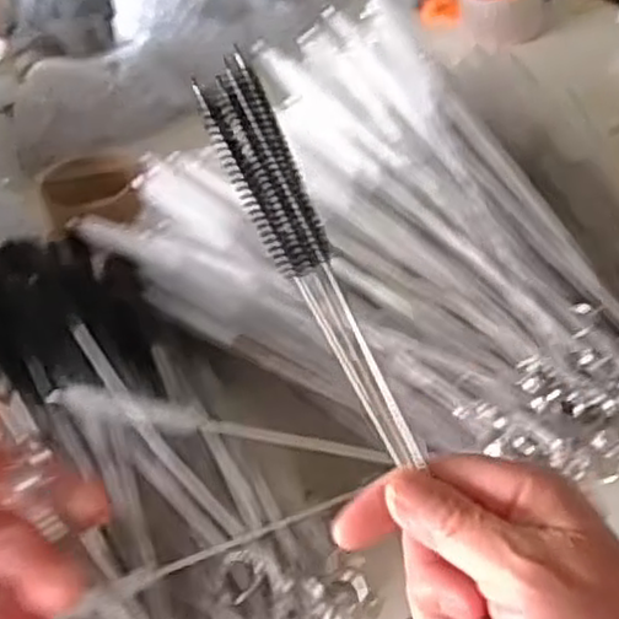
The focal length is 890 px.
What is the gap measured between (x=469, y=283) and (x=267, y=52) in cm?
21.6

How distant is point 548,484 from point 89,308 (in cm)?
33.3

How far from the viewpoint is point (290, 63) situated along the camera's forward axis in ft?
2.064

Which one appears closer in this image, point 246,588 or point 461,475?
point 461,475

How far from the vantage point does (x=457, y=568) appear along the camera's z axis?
12.70 inches

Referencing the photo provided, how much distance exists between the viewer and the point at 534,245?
56.2 cm

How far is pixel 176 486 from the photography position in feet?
1.682

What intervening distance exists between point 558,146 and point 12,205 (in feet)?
1.372

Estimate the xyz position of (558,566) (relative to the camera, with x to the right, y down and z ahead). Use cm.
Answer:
(8.7, 9.1, 30.5)

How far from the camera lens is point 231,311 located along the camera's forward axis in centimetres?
59.7

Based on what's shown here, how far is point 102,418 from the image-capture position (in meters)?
0.533

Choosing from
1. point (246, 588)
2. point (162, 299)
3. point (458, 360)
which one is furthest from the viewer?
point (162, 299)

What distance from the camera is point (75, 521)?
8.43 inches

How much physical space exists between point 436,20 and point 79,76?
14.56 inches

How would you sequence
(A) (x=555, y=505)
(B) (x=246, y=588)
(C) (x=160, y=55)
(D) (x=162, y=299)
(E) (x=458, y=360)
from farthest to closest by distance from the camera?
(C) (x=160, y=55) → (D) (x=162, y=299) → (E) (x=458, y=360) → (B) (x=246, y=588) → (A) (x=555, y=505)

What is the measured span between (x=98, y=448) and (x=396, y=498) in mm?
244

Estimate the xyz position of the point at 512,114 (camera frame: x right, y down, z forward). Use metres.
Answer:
(0.155, -0.148, 0.667)

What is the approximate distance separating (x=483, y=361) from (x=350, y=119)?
0.191 m

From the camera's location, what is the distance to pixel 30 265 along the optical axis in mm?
602

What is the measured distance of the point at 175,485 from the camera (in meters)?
0.513

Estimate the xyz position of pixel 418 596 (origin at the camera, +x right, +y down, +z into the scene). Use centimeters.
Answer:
(4.2, 11.2, 34.1)

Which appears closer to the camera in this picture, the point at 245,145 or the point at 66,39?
the point at 245,145

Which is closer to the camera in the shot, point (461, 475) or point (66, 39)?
point (461, 475)
